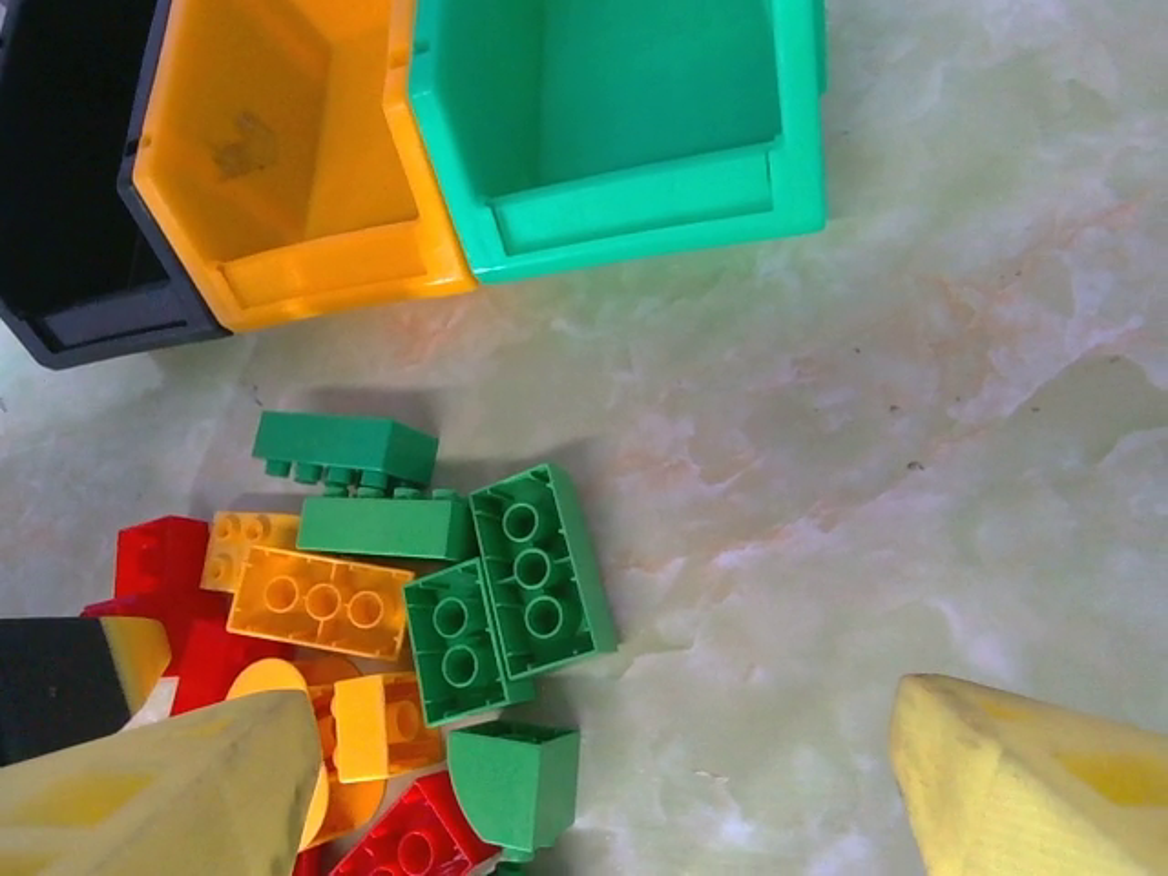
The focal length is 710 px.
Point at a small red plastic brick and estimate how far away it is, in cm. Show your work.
Pixel: (159, 552)
Opposite edges: (117, 557), (203, 557)
Apparent span = 203 - 117 = 86 px
Actual span ≈ 3.8 cm
Distance from the camera = focal length * actual span / apparent span = 710 * 3.8 / 86 = 31.4 cm
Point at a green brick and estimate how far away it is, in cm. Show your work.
Pixel: (513, 771)
Opposite edges: (455, 791), (575, 791)
Apparent span = 575 - 455 = 120 px
Actual span ≈ 3.8 cm
Distance from the camera = focal length * actual span / apparent span = 710 * 3.8 / 120 = 22.5 cm
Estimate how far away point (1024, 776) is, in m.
0.065
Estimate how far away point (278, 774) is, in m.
0.085
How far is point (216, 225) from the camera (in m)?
0.286
